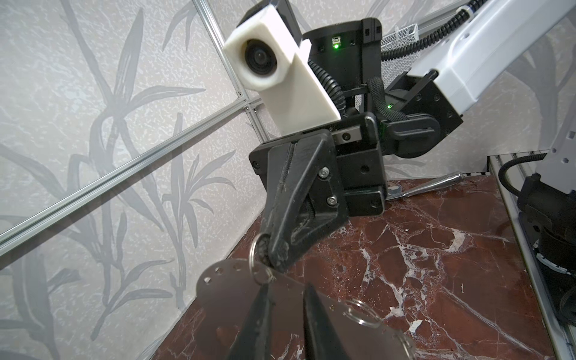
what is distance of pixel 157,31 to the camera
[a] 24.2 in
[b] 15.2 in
a
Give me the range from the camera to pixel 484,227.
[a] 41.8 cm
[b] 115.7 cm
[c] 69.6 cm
a
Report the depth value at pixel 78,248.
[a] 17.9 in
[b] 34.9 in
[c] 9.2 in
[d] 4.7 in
a
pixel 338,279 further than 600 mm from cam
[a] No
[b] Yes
a
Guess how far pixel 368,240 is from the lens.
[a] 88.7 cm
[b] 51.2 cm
b
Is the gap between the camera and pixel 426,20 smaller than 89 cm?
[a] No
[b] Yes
b
